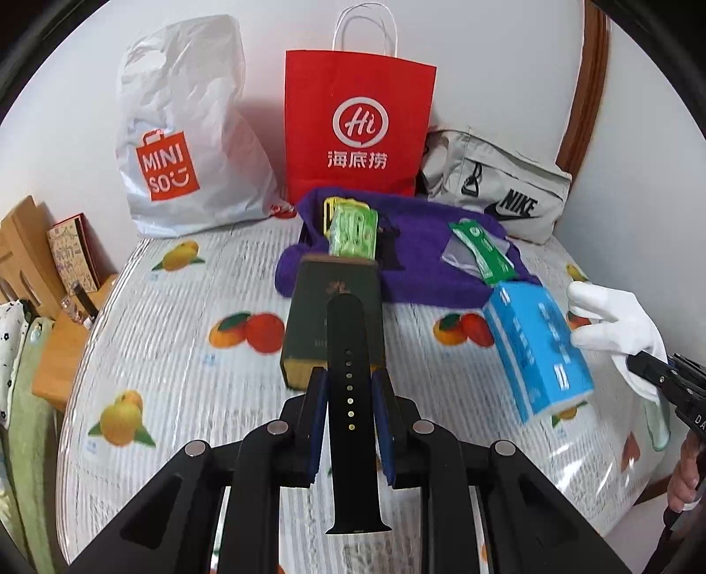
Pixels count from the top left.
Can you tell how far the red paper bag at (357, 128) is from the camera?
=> 35.1 centimetres
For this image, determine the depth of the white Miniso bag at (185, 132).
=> 23.2 centimetres
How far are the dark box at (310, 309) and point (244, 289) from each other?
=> 13.3 centimetres
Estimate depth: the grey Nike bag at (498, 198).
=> 41.0 centimetres
